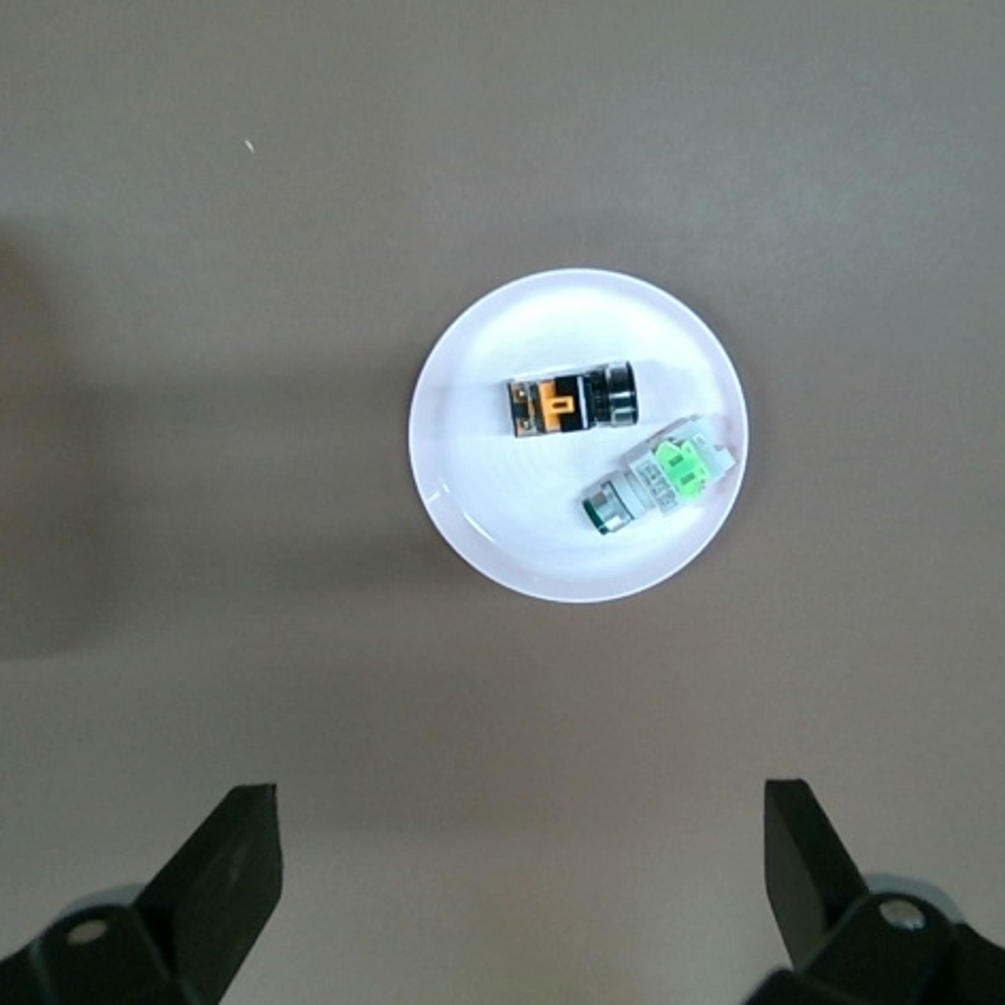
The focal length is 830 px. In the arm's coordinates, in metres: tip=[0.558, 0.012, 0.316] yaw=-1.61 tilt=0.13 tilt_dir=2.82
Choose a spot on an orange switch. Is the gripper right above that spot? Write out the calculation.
Orange switch: at (571, 401)
Going straight down, the gripper lands at: (569, 473)
Gap right in the image ≈ 0.002 m
Gap up in the image ≈ 0.045 m
Image right, in the arm's axes = (cos(yaw), sin(yaw)) = (cos(-1.61), sin(-1.61)) = (-0.039, -0.999)
Image up, in the arm's axes = (-sin(yaw), cos(yaw)) = (0.999, -0.039)
Move = gap right * image right + gap up * image up = 0.002 * (-0.039, -0.999) + 0.045 * (0.999, -0.039) = (0.045, -0.004) m
Goal = tip + move = (0.558, 0.012) + (0.045, -0.004) = (0.603, 0.008) m
Distance to move = sqrt(0.045^2 + (-0.004)^2) = 0.045 m
Lined up (within 0.02 m)? 0.045 >= 0.02, so no
